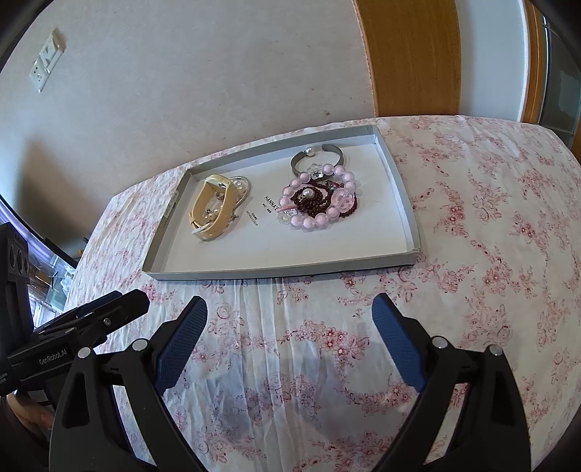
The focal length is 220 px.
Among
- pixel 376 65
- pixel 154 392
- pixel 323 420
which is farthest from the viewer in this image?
pixel 376 65

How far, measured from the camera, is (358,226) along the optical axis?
0.685ft

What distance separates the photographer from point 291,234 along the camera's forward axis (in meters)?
0.228

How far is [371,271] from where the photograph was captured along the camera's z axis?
7.08 inches

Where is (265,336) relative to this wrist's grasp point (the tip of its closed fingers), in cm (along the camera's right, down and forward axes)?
(-2.2, 4.9, 4.7)

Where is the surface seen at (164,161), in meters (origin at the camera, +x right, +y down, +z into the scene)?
(-0.286, -0.168, 0.432)

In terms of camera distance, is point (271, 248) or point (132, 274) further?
point (132, 274)

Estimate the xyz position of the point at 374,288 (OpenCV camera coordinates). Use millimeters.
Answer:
(69, 44, 171)

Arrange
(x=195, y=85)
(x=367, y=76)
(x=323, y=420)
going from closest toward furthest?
(x=323, y=420), (x=367, y=76), (x=195, y=85)

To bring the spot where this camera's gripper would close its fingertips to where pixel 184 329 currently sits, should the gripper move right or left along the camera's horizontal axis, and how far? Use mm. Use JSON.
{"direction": "left", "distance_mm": 47}

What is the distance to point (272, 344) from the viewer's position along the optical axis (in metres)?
0.170

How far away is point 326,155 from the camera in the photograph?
0.280m

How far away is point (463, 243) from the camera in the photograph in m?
0.162

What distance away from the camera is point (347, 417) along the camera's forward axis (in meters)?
0.119

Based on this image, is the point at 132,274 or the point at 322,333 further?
the point at 132,274

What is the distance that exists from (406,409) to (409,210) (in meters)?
0.162

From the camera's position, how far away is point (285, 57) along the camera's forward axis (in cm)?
25.8

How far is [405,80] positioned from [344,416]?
41.9 cm

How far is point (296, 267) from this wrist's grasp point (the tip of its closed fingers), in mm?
51

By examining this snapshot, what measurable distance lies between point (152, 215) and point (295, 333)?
1.073 ft

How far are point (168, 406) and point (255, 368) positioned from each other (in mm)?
115

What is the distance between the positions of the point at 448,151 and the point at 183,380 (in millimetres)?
409

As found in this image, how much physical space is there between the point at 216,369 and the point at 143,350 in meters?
0.132

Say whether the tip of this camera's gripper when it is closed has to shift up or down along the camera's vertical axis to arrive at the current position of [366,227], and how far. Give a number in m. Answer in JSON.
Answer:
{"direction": "up", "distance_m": 0.045}

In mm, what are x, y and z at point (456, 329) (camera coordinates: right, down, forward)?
(131, 73, 127)

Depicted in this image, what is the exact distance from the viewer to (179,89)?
0.295m
